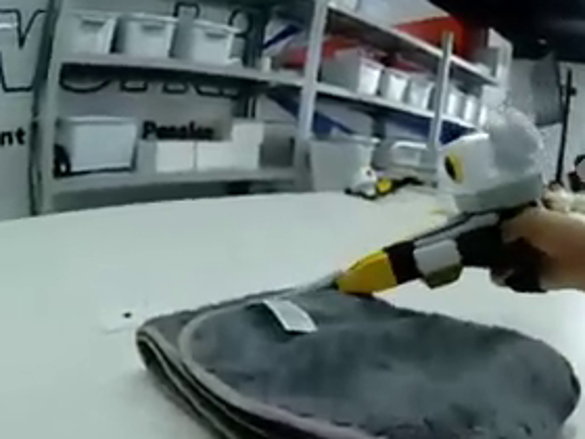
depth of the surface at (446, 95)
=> Roughly 380.7 cm
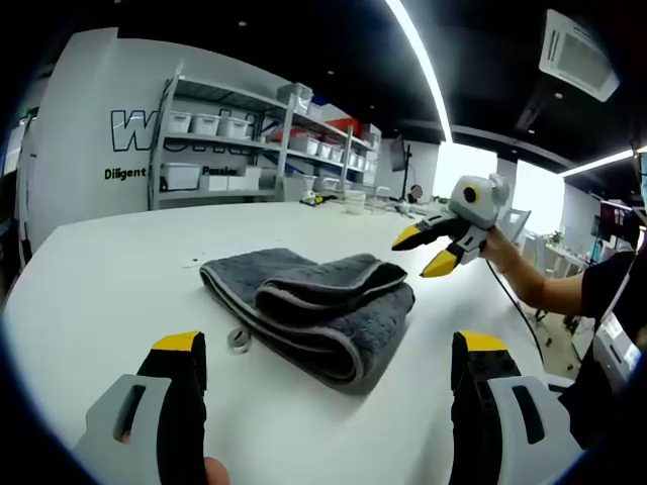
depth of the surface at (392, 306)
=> Roughly 20.7 cm
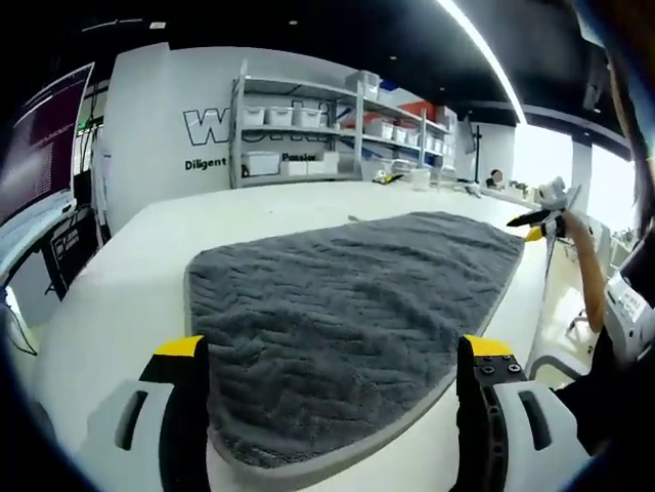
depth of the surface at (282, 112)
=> Roughly 203.4 cm
